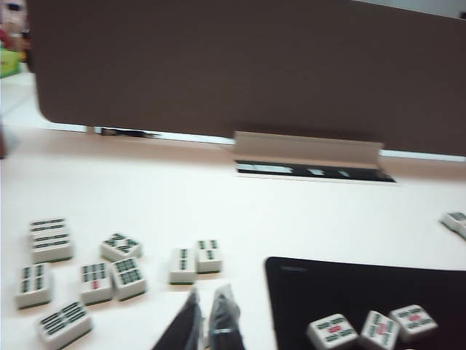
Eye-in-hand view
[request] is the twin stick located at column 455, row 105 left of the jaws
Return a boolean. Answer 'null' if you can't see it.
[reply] null
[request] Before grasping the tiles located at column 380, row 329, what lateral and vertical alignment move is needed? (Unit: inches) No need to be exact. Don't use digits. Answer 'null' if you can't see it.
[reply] right by seven inches / down by ten inches
